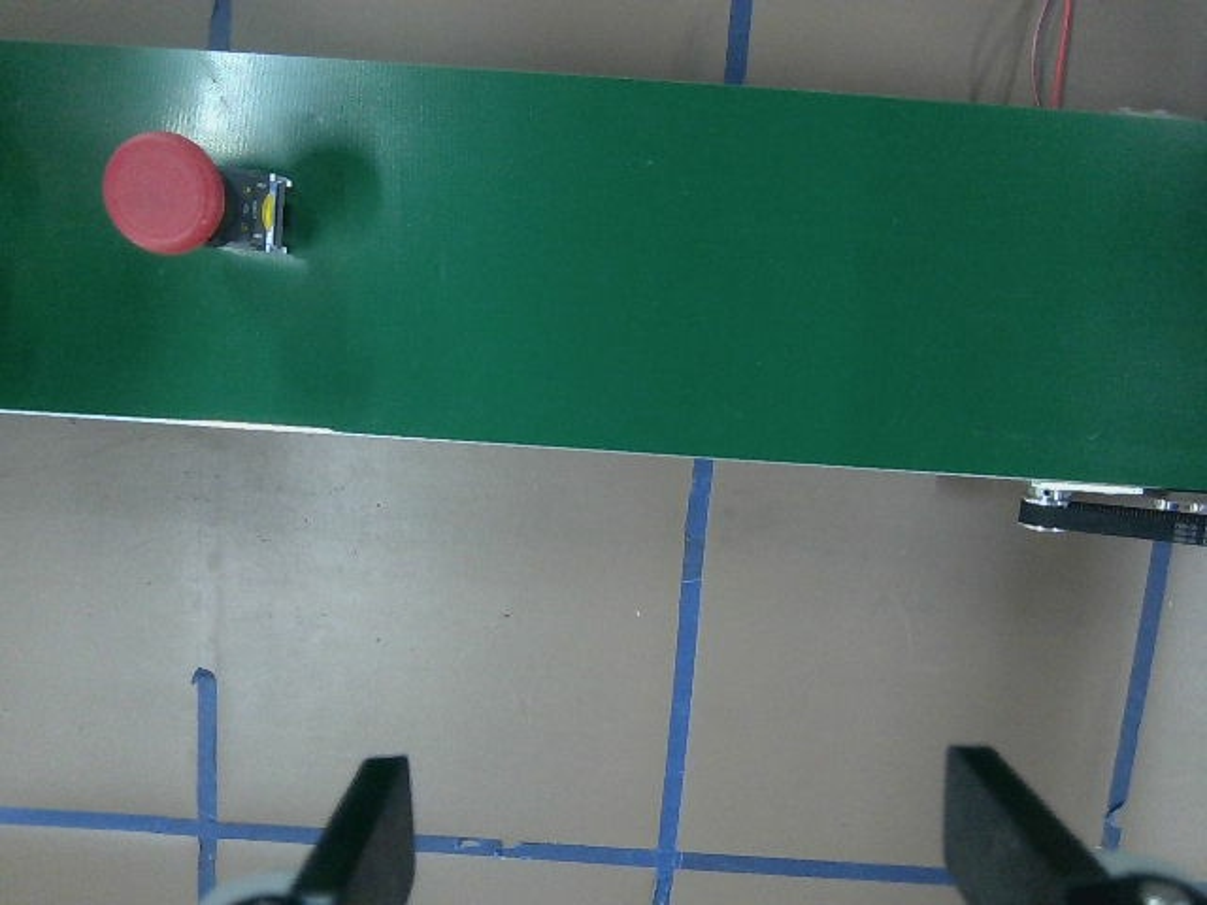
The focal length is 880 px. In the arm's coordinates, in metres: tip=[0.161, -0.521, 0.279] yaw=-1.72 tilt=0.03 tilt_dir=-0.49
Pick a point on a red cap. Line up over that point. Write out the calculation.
Red cap: at (165, 197)
Going straight down, the gripper lands at: (632, 526)
Error right in the picture ≈ -0.155 m
Error up in the picture ≈ 0.135 m
Picture right, in the arm's axes = (cos(yaw), sin(yaw)) = (cos(-1.72), sin(-1.72)) = (-0.149, -0.989)
Picture up, in the arm's axes = (-sin(yaw), cos(yaw)) = (0.989, -0.149)
Move = error right × picture right + error up × picture up = -0.155 × (-0.149, -0.989) + 0.135 × (0.989, -0.149) = (0.157, 0.133) m
Target = tip + move = (0.161, -0.521) + (0.157, 0.133) = (0.318, -0.388) m
Distance to move = √(0.157² + 0.133²) = 0.206 m
Lined up to begin with (within 0.02 m)? 0.206 ≥ 0.02, so no
